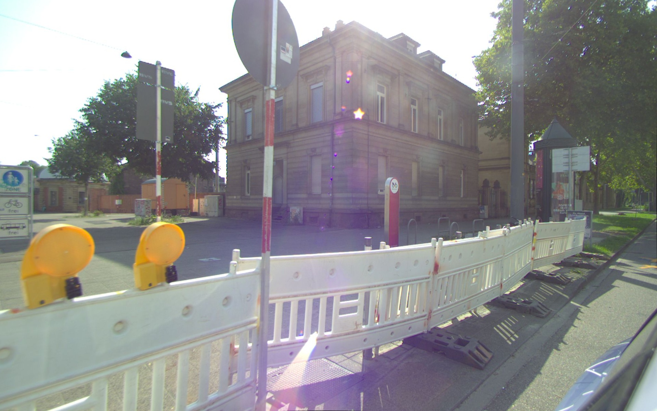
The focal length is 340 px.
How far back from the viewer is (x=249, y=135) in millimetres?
24294

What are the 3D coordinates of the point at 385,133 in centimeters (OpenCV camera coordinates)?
(339, -366, 1882)

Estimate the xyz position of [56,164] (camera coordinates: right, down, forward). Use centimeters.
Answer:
(-2041, -275, 2592)

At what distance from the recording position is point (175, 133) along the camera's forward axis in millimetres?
18942

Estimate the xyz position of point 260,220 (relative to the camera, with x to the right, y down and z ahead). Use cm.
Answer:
(-416, 119, 2227)

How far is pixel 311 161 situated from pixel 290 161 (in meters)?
1.66

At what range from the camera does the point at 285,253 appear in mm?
8846

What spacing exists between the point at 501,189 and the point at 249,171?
2302 centimetres

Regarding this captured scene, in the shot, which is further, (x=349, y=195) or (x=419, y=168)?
(x=419, y=168)

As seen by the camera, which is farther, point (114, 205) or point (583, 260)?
point (114, 205)

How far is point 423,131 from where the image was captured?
21.8 m

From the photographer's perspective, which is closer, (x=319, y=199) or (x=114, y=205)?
(x=319, y=199)

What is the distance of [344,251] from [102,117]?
1491 cm

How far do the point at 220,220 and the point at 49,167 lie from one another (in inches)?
601

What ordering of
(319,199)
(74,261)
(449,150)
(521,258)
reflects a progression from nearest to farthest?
(521,258), (74,261), (319,199), (449,150)

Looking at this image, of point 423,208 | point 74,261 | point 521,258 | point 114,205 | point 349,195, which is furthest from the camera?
point 114,205

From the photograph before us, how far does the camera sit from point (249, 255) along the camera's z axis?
8.47 metres

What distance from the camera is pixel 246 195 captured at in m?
24.1

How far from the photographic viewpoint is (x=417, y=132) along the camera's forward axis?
20776mm

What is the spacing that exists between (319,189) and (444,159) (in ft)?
32.4

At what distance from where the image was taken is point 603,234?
1633cm

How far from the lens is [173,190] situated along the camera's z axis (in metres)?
26.4

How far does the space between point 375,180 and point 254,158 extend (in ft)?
30.2
